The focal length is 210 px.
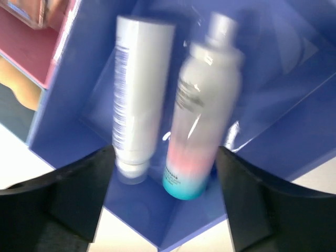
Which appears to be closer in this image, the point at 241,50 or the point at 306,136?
the point at 306,136

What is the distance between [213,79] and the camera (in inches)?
5.49

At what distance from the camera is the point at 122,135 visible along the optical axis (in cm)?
18.3

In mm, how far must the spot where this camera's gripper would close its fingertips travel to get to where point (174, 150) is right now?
33

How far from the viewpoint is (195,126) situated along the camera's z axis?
160 millimetres

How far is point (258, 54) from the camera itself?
0.16m

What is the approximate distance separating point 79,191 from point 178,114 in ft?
0.31

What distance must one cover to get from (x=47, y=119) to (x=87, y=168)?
11.3cm

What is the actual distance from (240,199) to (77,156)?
0.18 m

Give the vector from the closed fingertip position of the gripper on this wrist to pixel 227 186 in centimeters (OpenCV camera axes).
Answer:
(3.7, 1.7, -3.2)

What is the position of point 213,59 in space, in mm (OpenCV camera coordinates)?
(28, -44, 138)

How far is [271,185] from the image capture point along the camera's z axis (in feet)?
0.26

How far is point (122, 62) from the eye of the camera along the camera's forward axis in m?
0.15

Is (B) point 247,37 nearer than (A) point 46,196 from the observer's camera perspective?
No

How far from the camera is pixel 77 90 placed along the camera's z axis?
196mm

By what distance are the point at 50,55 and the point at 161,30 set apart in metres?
0.11

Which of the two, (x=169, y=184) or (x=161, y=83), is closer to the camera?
(x=161, y=83)

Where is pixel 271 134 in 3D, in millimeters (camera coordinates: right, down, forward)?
(82, 8, 170)

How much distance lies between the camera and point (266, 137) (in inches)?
6.86

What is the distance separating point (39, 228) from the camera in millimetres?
67

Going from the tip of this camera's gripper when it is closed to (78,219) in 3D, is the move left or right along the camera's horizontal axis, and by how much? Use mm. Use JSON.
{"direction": "left", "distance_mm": 37}

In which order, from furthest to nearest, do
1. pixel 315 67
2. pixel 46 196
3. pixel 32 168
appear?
pixel 32 168 > pixel 315 67 > pixel 46 196

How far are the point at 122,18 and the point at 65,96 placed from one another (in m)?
0.09

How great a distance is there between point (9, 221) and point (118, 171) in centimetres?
16.3

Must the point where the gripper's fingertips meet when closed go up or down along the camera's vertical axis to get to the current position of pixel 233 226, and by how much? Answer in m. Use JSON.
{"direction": "down", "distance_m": 0.034}

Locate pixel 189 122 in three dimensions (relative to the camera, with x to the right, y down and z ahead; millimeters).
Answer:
(13, -1, 161)

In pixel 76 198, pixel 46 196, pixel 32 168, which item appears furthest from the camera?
pixel 32 168
